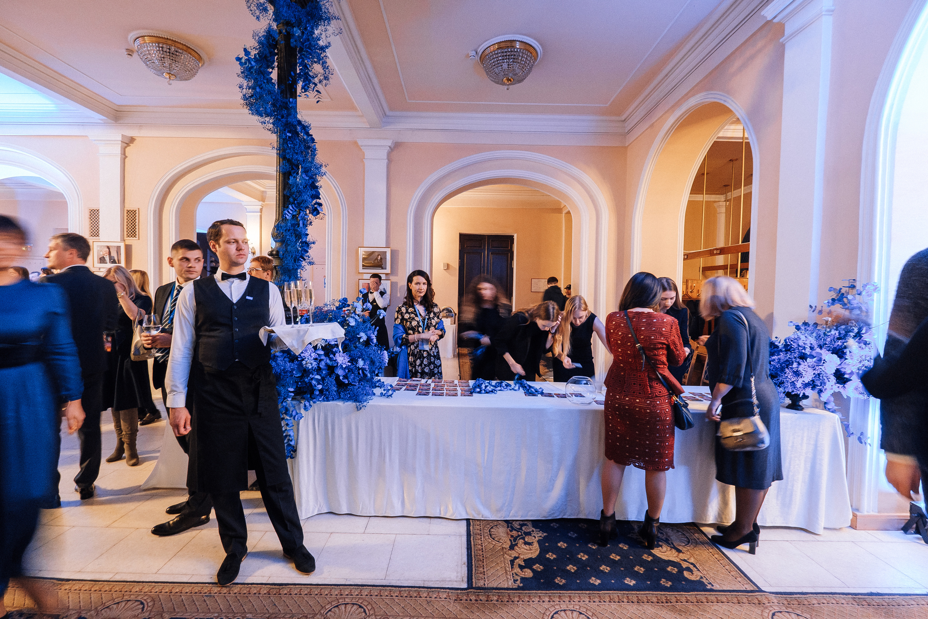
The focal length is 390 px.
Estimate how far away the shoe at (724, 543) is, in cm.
226.6
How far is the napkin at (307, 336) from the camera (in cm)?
187.1
